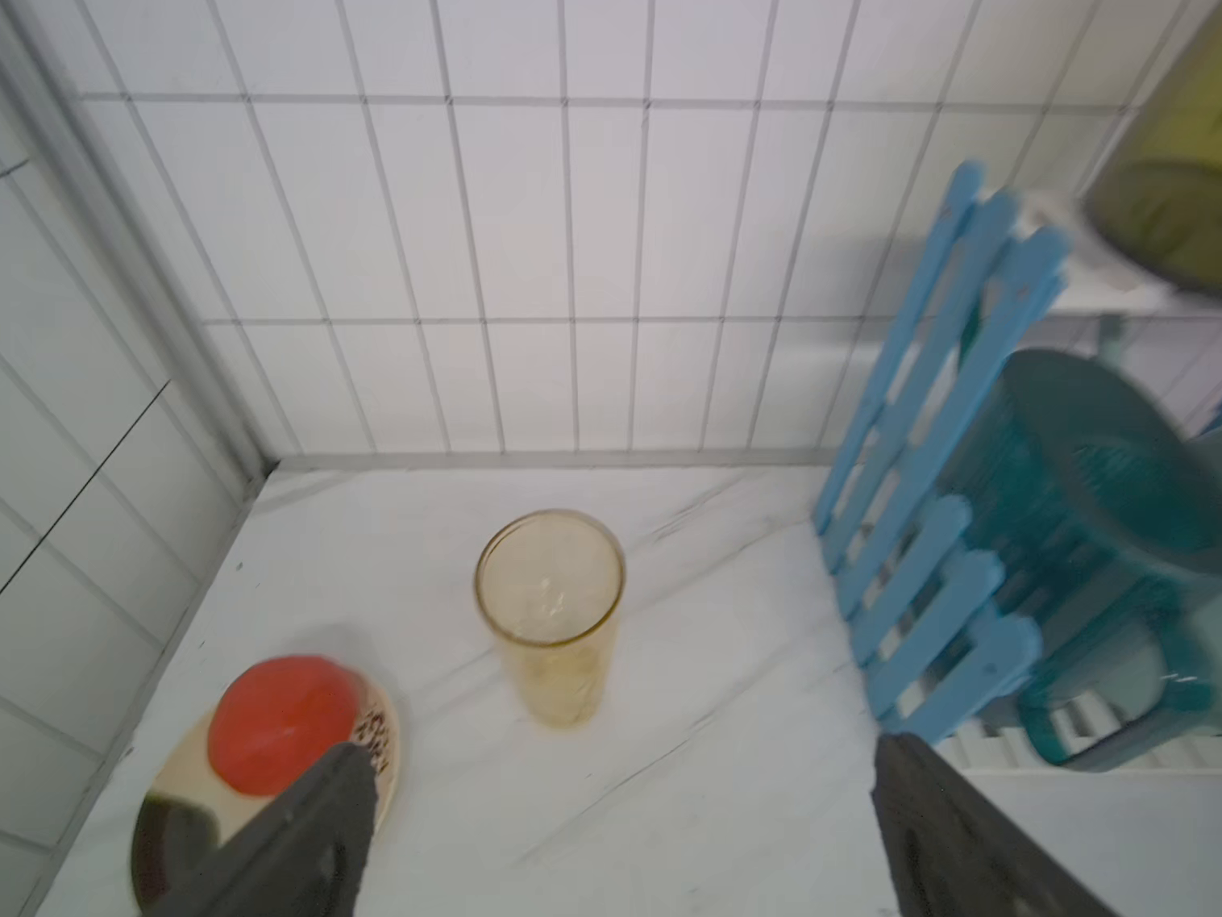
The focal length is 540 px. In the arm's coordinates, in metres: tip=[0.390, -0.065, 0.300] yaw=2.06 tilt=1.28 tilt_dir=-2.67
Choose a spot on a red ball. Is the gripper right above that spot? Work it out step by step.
Red ball: pixel (282, 719)
Spot straight below the gripper: below the picture
Gap right in the picture: about -0.173 m
Gap up in the picture: about 0.093 m
Picture right, in the arm's axes = (cos(yaw), sin(yaw)) = (cos(2.06), sin(2.06)) = (-0.470, 0.883)
Picture up, in the arm's axes = (-sin(yaw), cos(yaw)) = (-0.883, -0.470)
Move = gap right * picture right + gap up * picture up = -0.173 * (-0.470, 0.883) + 0.093 * (-0.883, -0.470) = (-0.001, -0.196) m
Goal = tip + move = (0.390, -0.065) + (-0.001, -0.196) = (0.389, -0.261) m
Length of the move = sqrt((-0.001)^2 + (-0.196)^2) = 0.196 m
Lined up (within 0.02 m)? 0.196 >= 0.02, so no
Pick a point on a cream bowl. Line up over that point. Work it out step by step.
Cream bowl: pixel (390, 719)
Spot straight below the gripper: below the picture
Gap right in the picture: about -0.129 m
Gap up in the picture: about 0.116 m
Picture right, in the arm's axes = (cos(yaw), sin(yaw)) = (cos(2.06), sin(2.06)) = (-0.470, 0.883)
Picture up, in the arm's axes = (-sin(yaw), cos(yaw)) = (-0.883, -0.470)
Move = gap right * picture right + gap up * picture up = -0.129 * (-0.470, 0.883) + 0.116 * (-0.883, -0.470) = (-0.042, -0.168) m
Goal = tip + move = (0.390, -0.065) + (-0.042, -0.168) = (0.348, -0.233) m
Length of the move = sqrt((-0.042)^2 + (-0.168)^2) = 0.173 m
Lined up before moving (within 0.02 m)? 0.173 >= 0.02, so no
